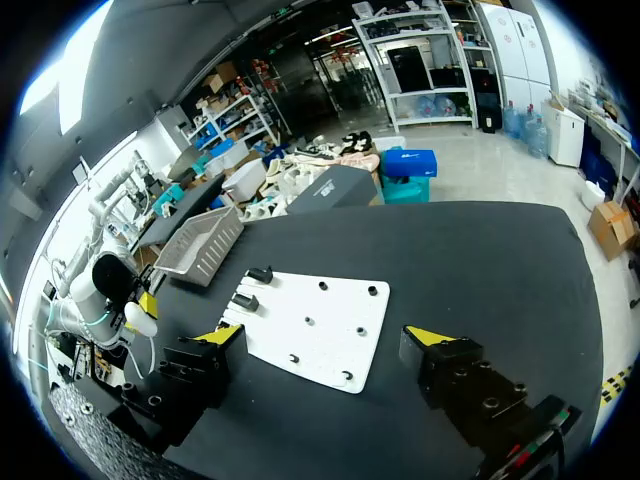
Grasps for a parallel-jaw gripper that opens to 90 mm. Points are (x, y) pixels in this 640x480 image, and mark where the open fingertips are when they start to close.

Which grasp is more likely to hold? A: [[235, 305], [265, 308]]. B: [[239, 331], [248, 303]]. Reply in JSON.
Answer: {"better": "A", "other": "finger_hits_object"}

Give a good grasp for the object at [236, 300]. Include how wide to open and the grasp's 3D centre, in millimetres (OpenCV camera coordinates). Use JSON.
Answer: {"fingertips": [[239, 317], [259, 293]], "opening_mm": 59, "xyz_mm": [-137, 100, 359]}

